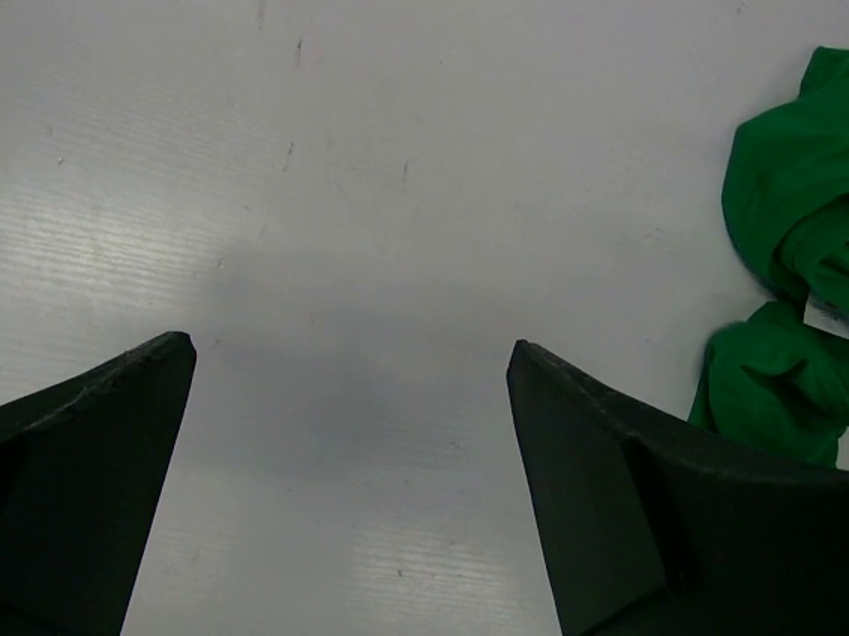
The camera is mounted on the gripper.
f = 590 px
**How much lateral travel brings the tool tip in line with the cloth located at (786, 192)? Reply in plain English.**
9.9 inches right to line up with the cloth located at (786, 192).

**Do you know how far the fingertips are from the small white label located at (824, 317)? Reply in plain English.**
That's about 13.8 inches.

**From the tips of the fingers, how far forward along the approach axis is the cloth located at (786, 192)? Reply in plain English.**
7.2 inches along the approach axis.

